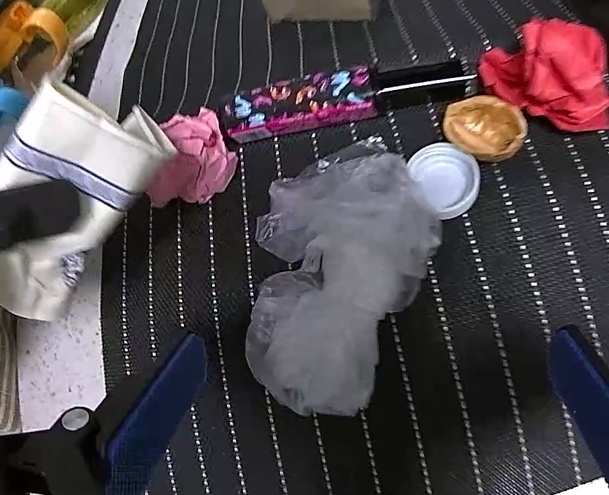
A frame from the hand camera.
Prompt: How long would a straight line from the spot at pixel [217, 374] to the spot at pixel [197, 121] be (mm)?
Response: approx. 123 millimeters

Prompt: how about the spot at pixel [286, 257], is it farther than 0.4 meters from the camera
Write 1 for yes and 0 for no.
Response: 0

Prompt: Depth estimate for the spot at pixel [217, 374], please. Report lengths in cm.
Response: approx. 18.4 centimeters

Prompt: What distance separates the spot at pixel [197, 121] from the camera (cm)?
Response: approx. 19.9 centimeters

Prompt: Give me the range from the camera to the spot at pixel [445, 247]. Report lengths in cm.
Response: approx. 16.6 centimeters

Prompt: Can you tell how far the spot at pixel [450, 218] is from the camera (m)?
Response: approx. 0.163 meters

